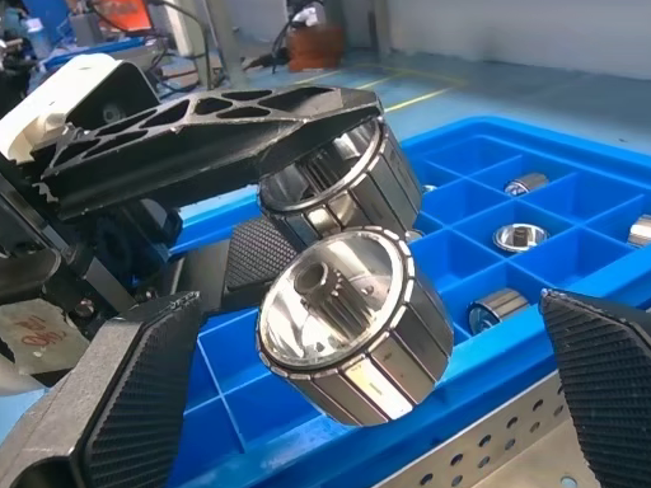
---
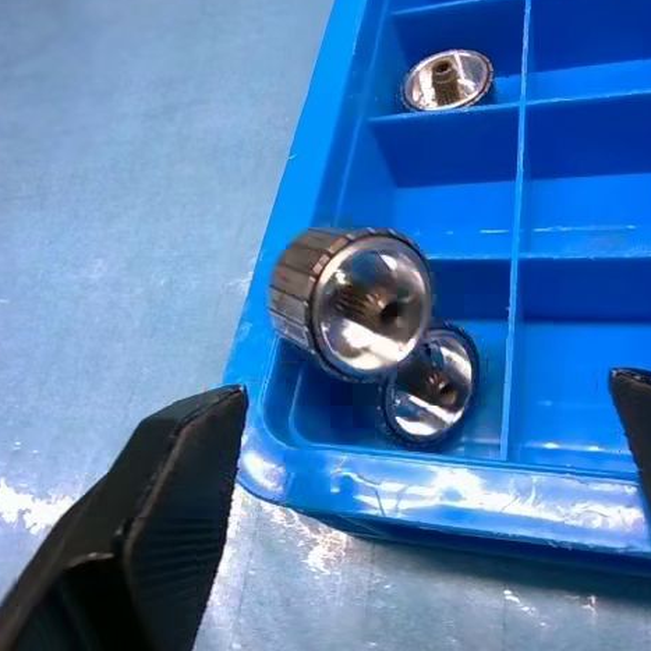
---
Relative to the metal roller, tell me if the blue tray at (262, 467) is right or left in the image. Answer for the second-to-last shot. left
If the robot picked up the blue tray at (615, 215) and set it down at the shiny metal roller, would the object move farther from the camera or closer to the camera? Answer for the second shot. closer
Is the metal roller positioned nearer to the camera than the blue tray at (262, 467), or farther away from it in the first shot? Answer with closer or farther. closer
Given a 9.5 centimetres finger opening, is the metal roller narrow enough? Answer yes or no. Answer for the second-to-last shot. yes
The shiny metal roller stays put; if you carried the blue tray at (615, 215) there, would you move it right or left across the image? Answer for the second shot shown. left
